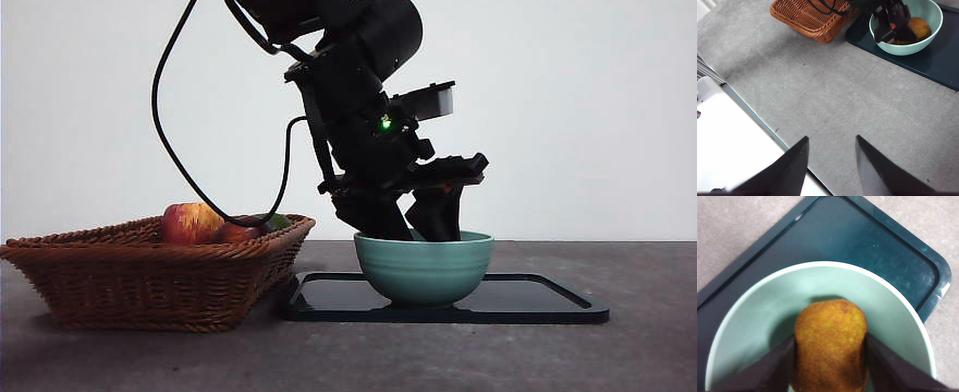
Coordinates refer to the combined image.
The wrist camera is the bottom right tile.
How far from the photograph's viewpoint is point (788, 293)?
135 millimetres

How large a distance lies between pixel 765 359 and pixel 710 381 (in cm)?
3.5

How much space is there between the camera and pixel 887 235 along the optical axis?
188mm

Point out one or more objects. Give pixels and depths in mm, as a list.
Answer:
- yellowish fruit (831, 343): 105 mm

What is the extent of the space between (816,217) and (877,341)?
0.140 metres

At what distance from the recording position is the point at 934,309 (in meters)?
0.173

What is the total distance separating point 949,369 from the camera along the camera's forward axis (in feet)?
0.524

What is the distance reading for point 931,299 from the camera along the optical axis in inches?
6.68

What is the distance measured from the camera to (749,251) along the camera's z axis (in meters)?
0.174

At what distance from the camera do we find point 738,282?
0.166 meters

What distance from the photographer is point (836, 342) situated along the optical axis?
10.6 cm

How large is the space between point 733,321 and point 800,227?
11.6cm

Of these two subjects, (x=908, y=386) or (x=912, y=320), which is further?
(x=912, y=320)

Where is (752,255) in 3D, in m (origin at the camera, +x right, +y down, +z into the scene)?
(-0.073, -0.036, 0.173)

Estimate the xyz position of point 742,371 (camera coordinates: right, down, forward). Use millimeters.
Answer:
(-38, 33, 79)

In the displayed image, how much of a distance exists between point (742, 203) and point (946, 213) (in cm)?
21.6

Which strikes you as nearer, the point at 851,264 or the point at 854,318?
the point at 854,318

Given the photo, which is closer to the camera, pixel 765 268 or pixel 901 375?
pixel 901 375
